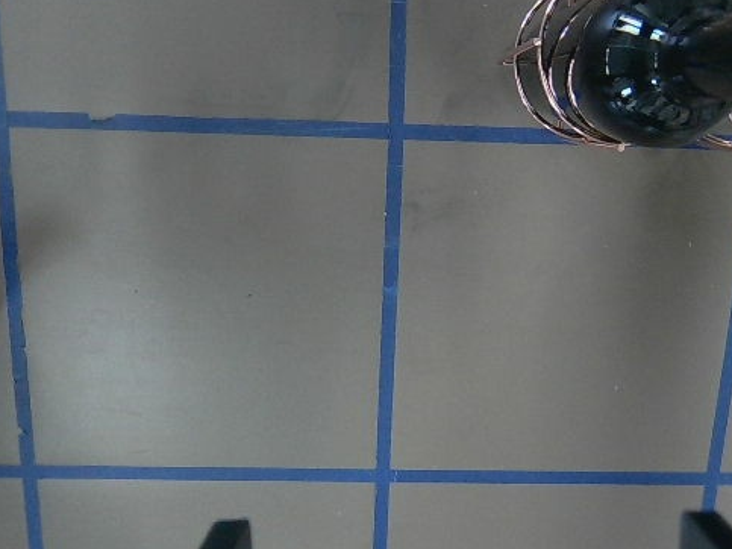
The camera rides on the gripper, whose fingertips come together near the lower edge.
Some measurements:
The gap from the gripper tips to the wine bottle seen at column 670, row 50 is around 19 cm.
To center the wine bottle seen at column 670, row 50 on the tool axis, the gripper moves 8 cm to the right and 13 cm up.
